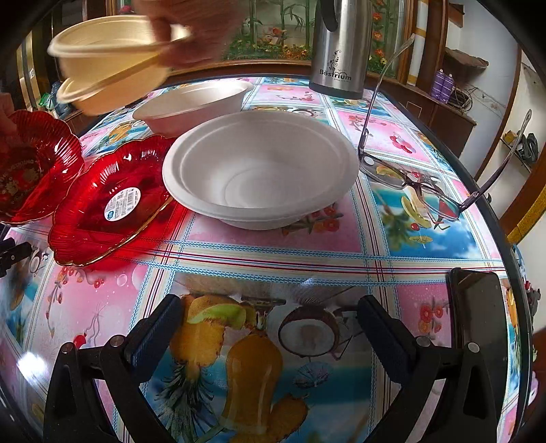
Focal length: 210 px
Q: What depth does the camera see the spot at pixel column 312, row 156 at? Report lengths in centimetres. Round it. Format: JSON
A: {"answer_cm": 16}
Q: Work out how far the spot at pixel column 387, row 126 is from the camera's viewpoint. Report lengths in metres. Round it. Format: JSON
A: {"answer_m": 0.27}
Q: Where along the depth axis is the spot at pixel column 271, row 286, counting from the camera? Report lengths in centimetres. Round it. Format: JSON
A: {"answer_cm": 12}
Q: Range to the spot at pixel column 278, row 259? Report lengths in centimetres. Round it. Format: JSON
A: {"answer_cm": 13}
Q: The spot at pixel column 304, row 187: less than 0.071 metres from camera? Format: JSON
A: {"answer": false}
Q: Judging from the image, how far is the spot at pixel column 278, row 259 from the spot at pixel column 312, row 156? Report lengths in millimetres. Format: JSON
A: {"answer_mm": 87}
